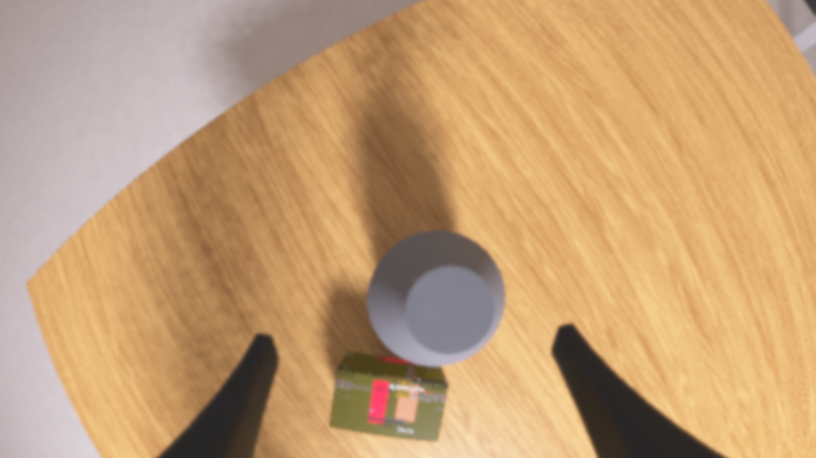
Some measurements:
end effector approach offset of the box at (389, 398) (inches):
2
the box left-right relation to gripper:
left
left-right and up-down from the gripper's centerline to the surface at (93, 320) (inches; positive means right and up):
-11, -5
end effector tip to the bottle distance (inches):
1
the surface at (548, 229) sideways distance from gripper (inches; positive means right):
4
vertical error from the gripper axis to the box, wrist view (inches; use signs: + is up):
-4
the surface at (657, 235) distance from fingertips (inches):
10
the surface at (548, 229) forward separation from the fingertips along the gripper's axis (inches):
6
